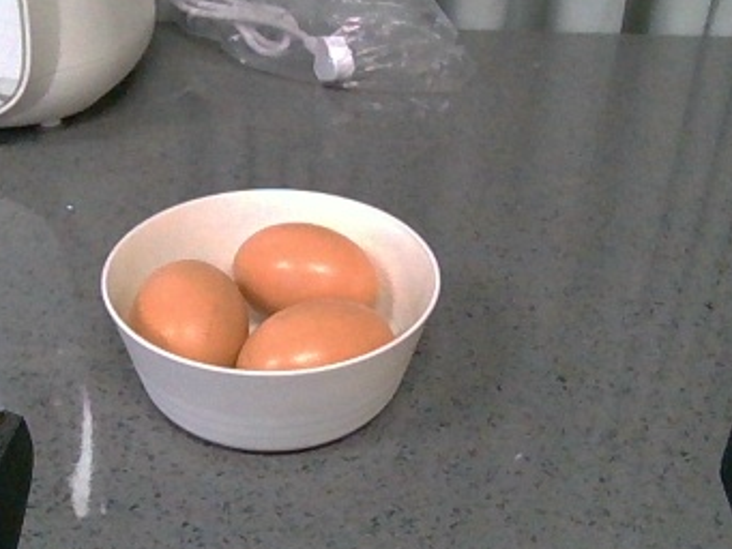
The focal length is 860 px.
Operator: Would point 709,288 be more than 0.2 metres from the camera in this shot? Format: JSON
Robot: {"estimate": true}
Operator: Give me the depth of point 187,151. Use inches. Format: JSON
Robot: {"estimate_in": 19.4}
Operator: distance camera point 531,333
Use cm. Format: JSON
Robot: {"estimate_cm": 35.7}
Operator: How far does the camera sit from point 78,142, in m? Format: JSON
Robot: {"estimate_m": 0.498}
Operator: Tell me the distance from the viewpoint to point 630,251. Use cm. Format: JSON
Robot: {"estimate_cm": 41.8}
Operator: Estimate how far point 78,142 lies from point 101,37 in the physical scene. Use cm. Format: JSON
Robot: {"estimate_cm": 6.4}
